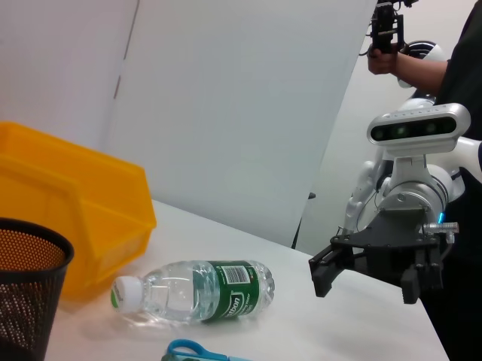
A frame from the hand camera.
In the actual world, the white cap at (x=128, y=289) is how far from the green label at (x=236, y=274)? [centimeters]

11.7 cm.

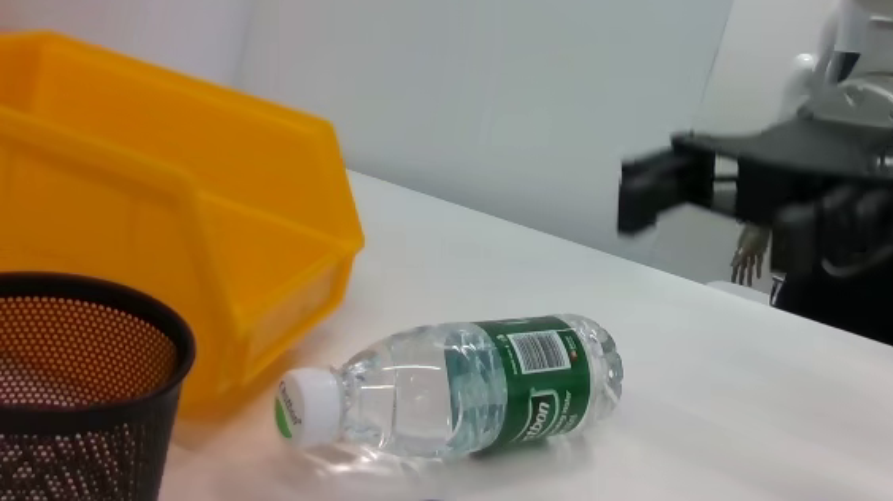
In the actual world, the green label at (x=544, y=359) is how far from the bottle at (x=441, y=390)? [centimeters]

5.7 cm.

